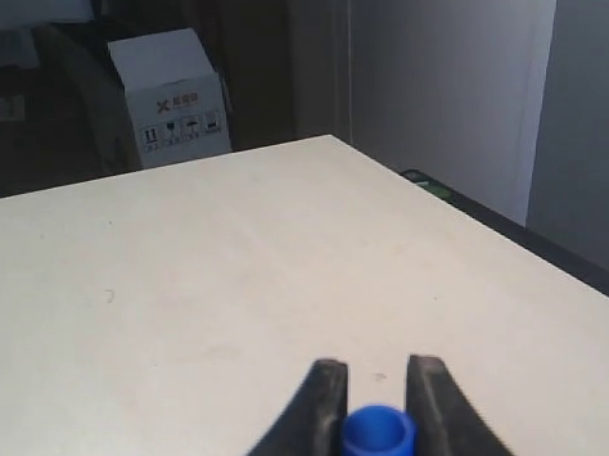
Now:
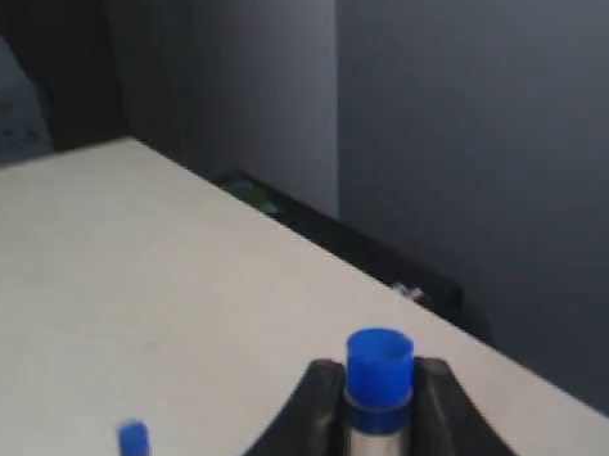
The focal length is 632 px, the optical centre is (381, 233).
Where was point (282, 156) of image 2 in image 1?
[464, 158]
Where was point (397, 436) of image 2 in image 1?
moved
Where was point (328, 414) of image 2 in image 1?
on the gripper
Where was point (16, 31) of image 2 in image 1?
[204, 24]
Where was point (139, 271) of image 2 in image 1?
[354, 282]
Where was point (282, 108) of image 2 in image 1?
[470, 106]
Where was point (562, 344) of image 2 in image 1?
out of view
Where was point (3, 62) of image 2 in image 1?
[192, 53]
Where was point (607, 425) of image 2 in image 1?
out of view
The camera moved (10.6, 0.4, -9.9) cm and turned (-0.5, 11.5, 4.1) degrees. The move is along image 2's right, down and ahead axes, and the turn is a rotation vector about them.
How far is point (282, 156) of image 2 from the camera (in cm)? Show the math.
Match in image 1: (464, 158)
Lens distortion: small
Corrected for the turn = (464, 158) rotated by (0.5, -11.5, -4.1) degrees = (331, 152)
Parallax in x = 331 - 282 = 49 px
Pixels from centre = 331 - 381 = -50 px
Depth = (focal length * move right - pixels from centre * move ahead) / parallax = (632 * 10.6 - (-50) * (-9.9)) / 49 = (6699.2 - 495) / 49 = 6204.2 / 49 = 126.6 cm
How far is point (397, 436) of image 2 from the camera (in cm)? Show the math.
Match in image 1: it moved, so can't triangulate
Estimated depth: about 11.0 cm
